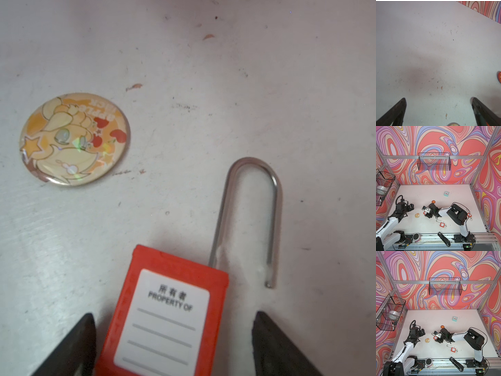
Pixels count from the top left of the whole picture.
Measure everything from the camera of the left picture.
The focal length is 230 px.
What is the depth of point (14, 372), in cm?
9.5
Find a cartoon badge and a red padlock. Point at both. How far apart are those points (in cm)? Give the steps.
Cartoon badge: pixel (74, 138), depth ≈ 12.7 cm
Red padlock: pixel (164, 327), depth ≈ 8.0 cm
Gap across the image ≈ 8.8 cm
Depth gap = 12.7 − 8.0 = 4.7 cm
Total distance = √(gap across the image² + depth gap²) = √(8.8² + 4.7²) = 10.0 cm
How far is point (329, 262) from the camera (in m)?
0.106
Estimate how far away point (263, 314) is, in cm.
8.8
